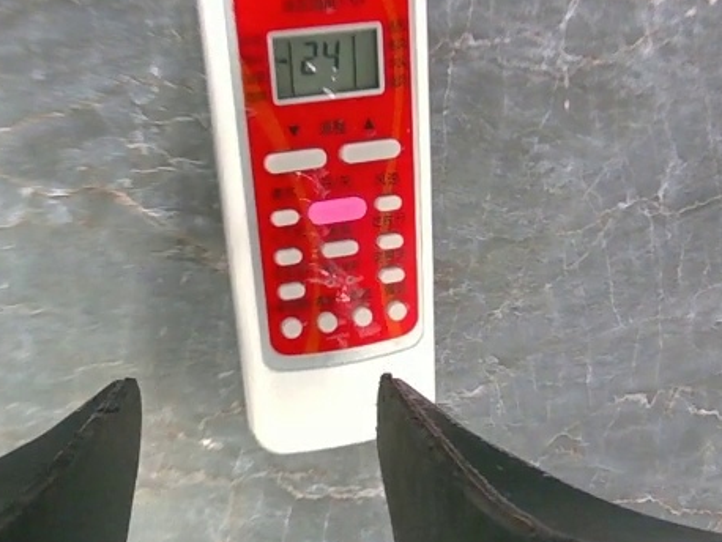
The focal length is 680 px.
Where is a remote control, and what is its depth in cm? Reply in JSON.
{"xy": [311, 2], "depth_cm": 15.5}
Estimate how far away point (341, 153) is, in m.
0.166
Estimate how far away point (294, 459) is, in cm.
21.0
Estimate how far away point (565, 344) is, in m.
0.218
